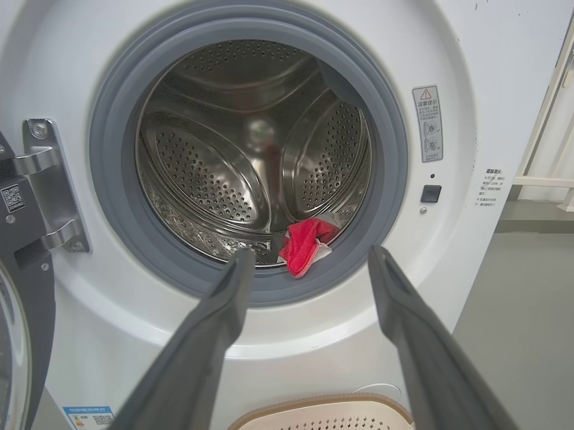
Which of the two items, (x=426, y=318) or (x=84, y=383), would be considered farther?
(x=84, y=383)

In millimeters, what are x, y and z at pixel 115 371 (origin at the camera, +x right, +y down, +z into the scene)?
(-222, 204, 396)

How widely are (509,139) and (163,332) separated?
0.471 m

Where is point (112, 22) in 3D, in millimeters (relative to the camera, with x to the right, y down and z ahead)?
(-141, -155, 237)

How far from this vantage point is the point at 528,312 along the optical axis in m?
0.785

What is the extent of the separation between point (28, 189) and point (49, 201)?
0.033 metres

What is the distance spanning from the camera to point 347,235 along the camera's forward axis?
0.389 m

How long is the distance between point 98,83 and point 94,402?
0.424m

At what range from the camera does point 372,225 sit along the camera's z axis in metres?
0.351

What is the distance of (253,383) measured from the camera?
1.404 ft

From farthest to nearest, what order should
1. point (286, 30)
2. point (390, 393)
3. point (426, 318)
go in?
point (390, 393), point (286, 30), point (426, 318)

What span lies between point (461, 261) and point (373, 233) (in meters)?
0.127

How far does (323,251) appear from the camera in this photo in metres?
0.403

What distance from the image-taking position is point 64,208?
29.9cm

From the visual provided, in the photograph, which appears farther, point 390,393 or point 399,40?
point 390,393

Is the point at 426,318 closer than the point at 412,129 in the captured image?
Yes

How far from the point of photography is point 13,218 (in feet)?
0.809

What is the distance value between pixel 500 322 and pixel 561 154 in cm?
104.2

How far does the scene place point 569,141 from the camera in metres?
1.215

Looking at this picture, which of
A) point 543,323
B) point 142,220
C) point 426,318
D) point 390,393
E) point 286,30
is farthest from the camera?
point 543,323

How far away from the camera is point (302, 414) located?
43.1 cm

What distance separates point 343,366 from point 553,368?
58.0 cm

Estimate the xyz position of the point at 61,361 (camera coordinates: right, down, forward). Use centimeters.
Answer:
(-28.2, 18.4, 38.1)
